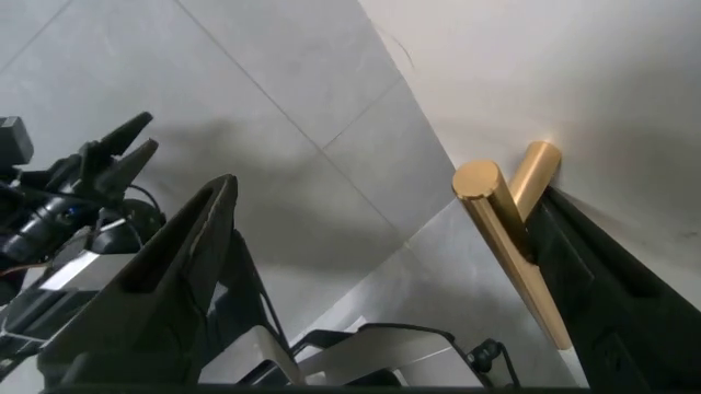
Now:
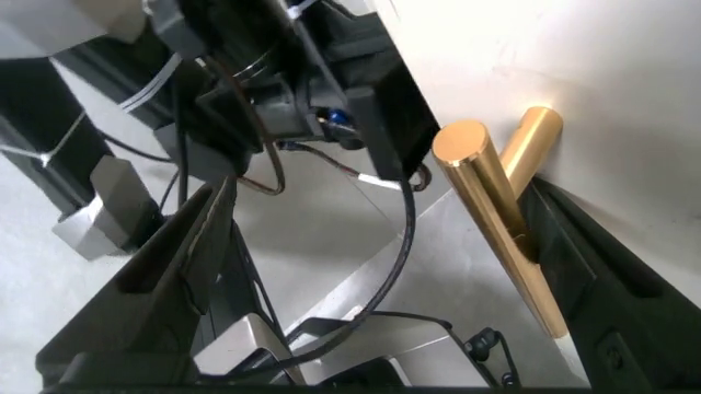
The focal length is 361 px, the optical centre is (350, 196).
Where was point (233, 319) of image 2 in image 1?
[240, 331]
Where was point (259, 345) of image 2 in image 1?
[265, 357]
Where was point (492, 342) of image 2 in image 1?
[494, 353]
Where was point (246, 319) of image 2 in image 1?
[253, 331]
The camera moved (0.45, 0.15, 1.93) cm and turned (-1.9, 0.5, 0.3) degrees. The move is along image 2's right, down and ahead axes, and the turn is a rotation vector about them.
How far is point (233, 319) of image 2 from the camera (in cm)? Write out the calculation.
Same point in image 1: (240, 331)
Lens distortion: small
With the camera's turn undone = (240, 331) rotated by (1.9, -0.5, -0.3) degrees = (239, 318)
Shift in x = 239 − 233 = 6 px, too small to triangulate
Depth ≈ 54.7 cm
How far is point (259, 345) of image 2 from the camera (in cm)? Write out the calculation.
Same point in image 1: (265, 357)
Lens distortion: small
With the camera's turn undone = (265, 357) rotated by (1.9, -0.5, -0.3) degrees = (264, 344)
Shift in x = 264 − 259 = 5 px, too small to triangulate
Depth ≈ 50.5 cm
